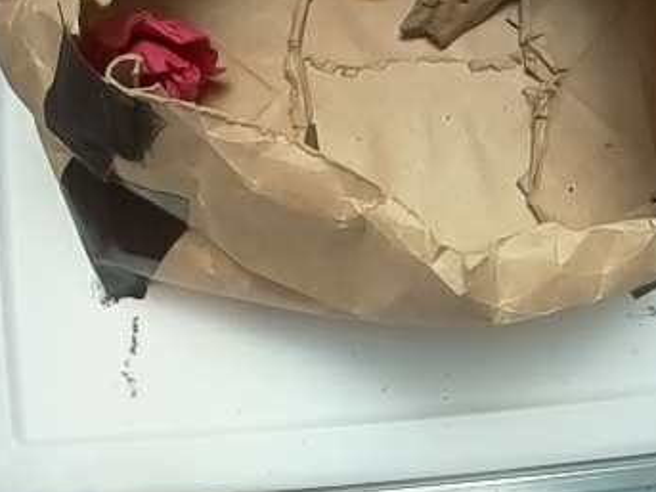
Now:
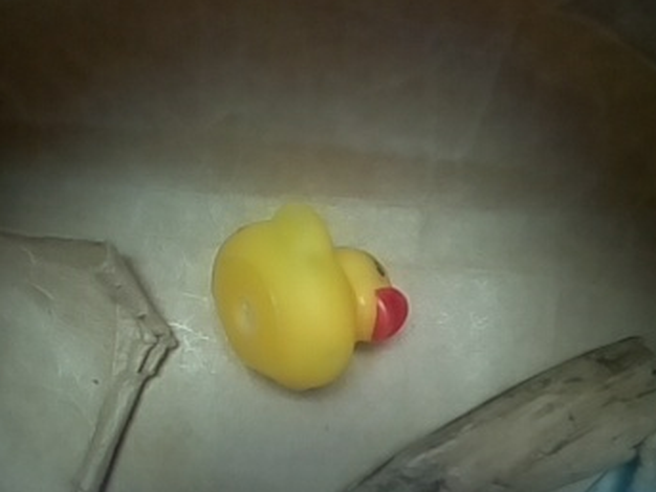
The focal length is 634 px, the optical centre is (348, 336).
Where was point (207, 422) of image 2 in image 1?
[337, 13]
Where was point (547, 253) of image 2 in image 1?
out of view
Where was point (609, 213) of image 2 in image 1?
out of view
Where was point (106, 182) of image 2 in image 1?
out of view
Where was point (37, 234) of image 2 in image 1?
out of view
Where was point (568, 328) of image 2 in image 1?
out of view
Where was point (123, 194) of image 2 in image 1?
out of view
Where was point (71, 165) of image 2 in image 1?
out of view
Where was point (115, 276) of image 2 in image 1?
out of view
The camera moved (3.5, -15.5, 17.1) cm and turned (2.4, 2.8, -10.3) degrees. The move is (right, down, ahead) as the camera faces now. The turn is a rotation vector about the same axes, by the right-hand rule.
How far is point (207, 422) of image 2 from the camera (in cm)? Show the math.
Match in image 1: (337, 13)
Lens distortion: small
Without the rotation = (337, 13) rotated by (-2.4, -2.8, 10.3) degrees = (361, 46)
Parallax in y = 46 - 422 = -376 px
Pixels from centre = 46 - 336 = -290 px
Depth = (focal length × move down - pixels from centre × move ahead) / parallax = (634 × (-15.5) - (-290) × 17.1) / (-376) = (-9827 - (-4959)) / (-376) = -4868 / (-376) = 12.9 cm
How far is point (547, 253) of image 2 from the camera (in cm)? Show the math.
Match in image 1: out of view, so can't triangulate
Depth ≈ 12.9 cm
